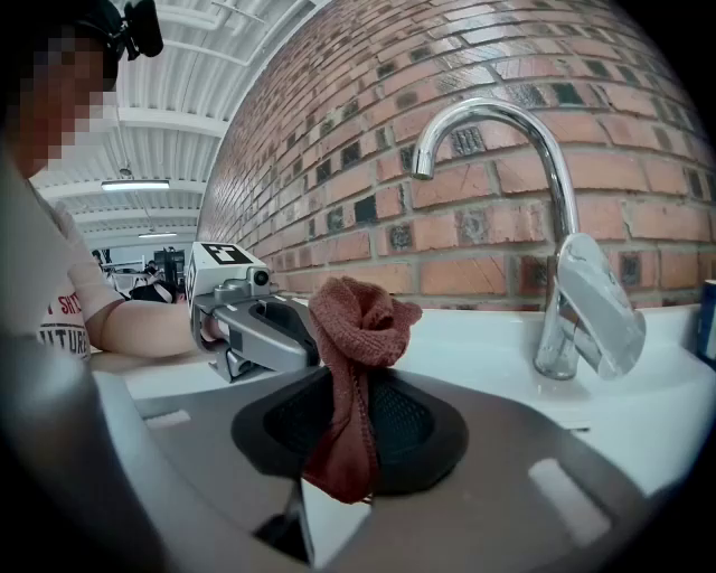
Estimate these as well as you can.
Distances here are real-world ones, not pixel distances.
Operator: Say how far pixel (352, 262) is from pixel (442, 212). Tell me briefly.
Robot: Estimated: 6.9 inches.
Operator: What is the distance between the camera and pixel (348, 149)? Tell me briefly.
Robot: Estimated at 11.3 inches.
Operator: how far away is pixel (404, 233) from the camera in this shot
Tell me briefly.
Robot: Roughly 9.7 inches from the viewpoint.
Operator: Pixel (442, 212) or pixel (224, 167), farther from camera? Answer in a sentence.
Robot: I'd go with pixel (224, 167).
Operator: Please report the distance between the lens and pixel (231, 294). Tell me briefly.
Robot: 5.9 inches.
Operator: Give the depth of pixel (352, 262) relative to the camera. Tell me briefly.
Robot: 12.4 inches, roughly.
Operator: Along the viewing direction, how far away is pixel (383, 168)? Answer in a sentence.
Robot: The depth is 9.9 inches.
